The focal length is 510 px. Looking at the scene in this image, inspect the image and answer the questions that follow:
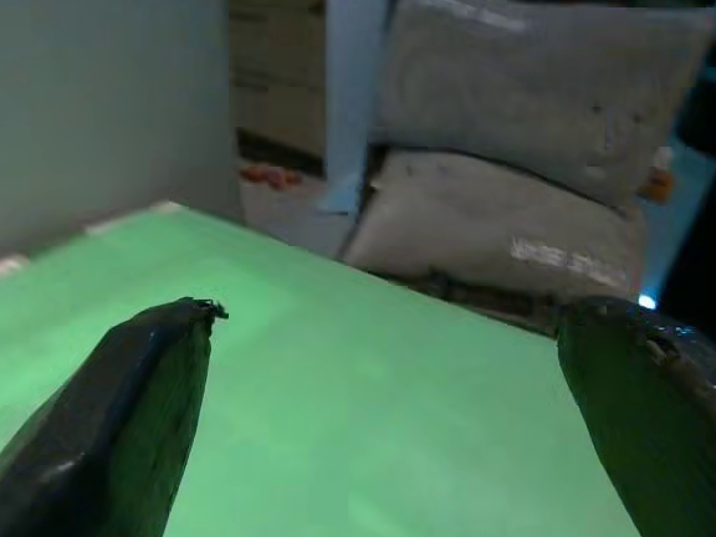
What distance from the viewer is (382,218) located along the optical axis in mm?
769

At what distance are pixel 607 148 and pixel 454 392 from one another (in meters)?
0.47

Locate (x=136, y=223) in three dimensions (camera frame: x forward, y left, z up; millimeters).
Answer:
(580, 258, 53)

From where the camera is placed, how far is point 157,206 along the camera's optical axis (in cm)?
62.9

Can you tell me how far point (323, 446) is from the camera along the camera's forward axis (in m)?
0.33

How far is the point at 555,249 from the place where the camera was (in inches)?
26.46

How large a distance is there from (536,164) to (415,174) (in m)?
0.18

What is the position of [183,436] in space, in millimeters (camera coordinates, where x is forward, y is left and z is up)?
(84, 29, -28)

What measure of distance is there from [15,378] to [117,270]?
0.15 m

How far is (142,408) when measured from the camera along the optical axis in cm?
6.6

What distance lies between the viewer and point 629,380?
0.259 ft

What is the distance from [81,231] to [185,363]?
0.57 metres

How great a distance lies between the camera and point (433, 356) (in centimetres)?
41.3

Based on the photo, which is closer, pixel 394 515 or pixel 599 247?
pixel 394 515

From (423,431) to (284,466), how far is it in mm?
97

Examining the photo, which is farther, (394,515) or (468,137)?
(468,137)

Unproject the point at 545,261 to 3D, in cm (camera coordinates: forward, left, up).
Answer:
(66.7, -24.6, 0.9)

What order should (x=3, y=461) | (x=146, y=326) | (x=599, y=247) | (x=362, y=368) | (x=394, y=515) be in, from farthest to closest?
1. (x=599, y=247)
2. (x=362, y=368)
3. (x=394, y=515)
4. (x=146, y=326)
5. (x=3, y=461)

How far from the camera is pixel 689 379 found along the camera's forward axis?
0.07m

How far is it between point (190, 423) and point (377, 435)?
273mm

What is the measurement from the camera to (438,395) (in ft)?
1.24

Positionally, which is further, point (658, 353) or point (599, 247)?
point (599, 247)

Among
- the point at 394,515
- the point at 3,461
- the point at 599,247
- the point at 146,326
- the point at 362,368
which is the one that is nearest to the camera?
the point at 3,461
